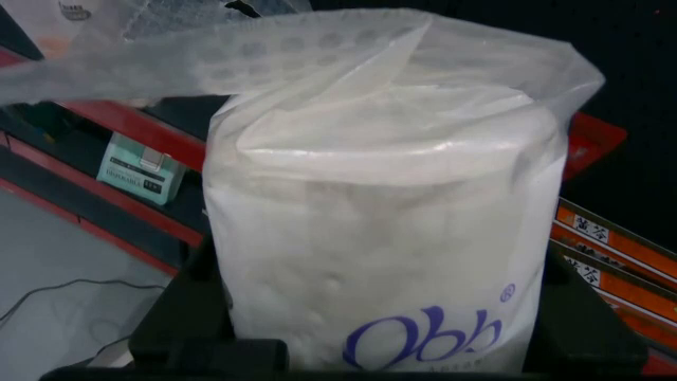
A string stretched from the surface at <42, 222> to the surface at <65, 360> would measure 1.6 ft.
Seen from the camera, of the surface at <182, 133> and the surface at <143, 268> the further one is the surface at <143, 268>.
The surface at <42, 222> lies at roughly 4.2 ft from the camera.
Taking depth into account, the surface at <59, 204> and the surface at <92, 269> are 0.8 ft apart.
